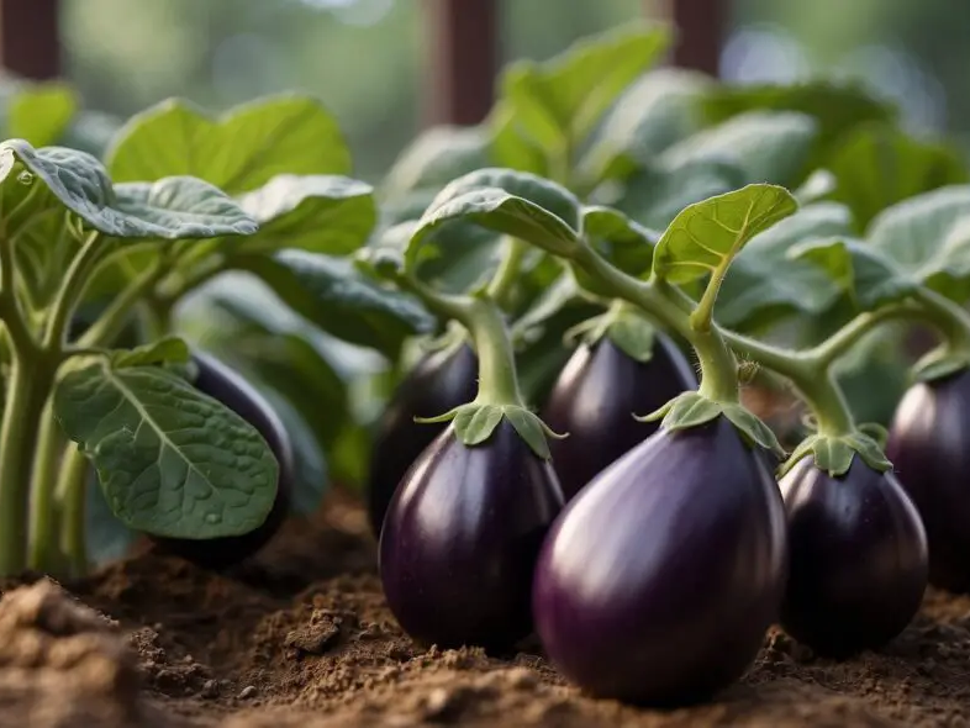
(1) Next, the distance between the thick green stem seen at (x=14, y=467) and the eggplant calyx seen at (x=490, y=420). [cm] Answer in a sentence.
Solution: The real-world distance between the thick green stem seen at (x=14, y=467) and the eggplant calyx seen at (x=490, y=420) is approximately 25.3 cm.
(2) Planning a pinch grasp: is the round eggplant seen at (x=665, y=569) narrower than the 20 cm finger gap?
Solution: yes
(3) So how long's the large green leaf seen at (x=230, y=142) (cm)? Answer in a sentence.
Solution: Measured end to end, the large green leaf seen at (x=230, y=142) is approximately 13.0 cm.
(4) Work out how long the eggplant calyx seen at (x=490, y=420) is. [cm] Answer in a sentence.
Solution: The longest visible dimension of the eggplant calyx seen at (x=490, y=420) is 6.7 cm.
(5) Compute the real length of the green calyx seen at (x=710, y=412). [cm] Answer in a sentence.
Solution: Physically, the green calyx seen at (x=710, y=412) is about 5.8 cm in length.
